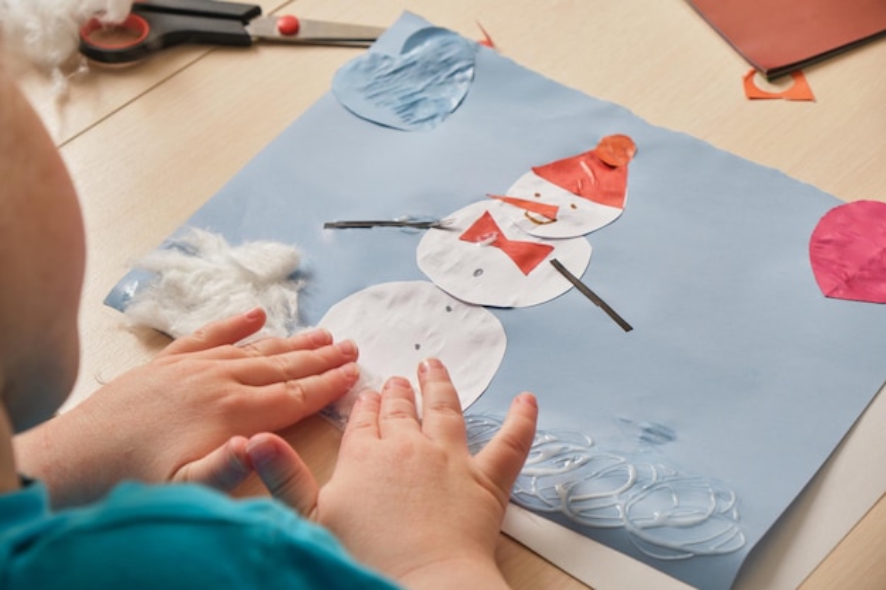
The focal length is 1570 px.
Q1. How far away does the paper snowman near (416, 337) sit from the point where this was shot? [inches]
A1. Somewhere near 27 inches.

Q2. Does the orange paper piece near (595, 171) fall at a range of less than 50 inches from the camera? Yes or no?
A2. Yes

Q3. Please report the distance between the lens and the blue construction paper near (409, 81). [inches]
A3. Somewhere near 32 inches.

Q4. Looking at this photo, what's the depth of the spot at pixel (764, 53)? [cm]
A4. Around 80 centimetres.

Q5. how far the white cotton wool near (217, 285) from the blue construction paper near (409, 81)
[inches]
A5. approx 6 inches

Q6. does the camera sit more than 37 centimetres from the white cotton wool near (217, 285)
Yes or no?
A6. Yes

